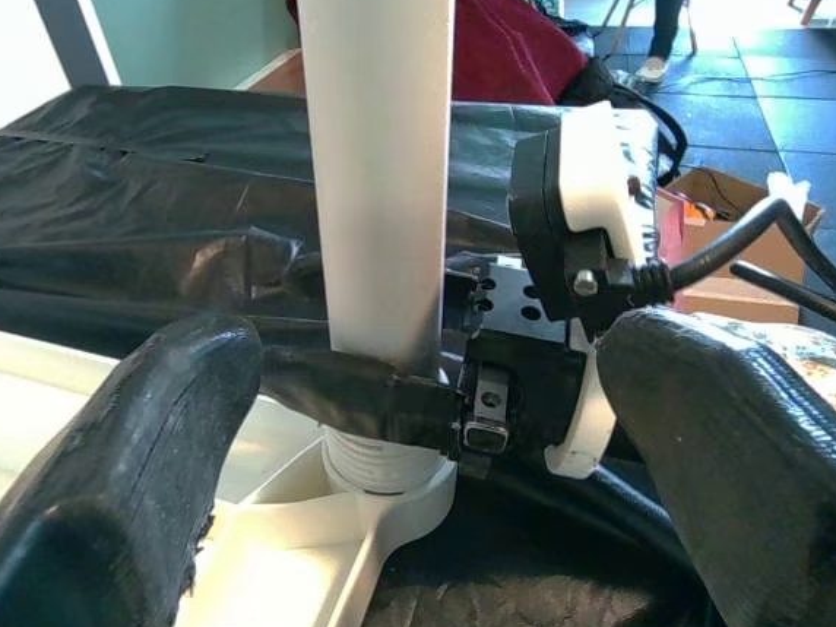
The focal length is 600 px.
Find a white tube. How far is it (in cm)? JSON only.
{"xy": [374, 0], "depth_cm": 16.2}
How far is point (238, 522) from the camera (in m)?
0.23
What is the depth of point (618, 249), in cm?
15.1
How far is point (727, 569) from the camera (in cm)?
7.0
